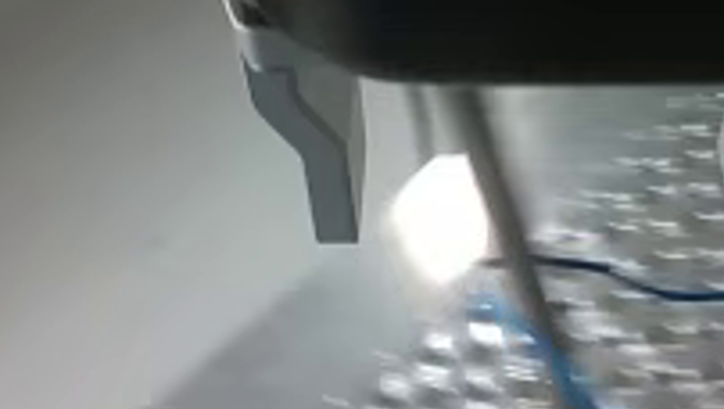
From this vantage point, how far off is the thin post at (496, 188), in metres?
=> 0.373
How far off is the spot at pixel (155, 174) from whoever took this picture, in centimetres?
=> 156.2
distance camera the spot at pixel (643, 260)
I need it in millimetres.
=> 332
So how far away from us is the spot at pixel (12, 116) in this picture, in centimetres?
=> 178.0
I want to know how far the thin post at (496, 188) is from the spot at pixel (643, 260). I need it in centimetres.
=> 6.2
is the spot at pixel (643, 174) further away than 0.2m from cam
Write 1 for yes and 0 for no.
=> 1
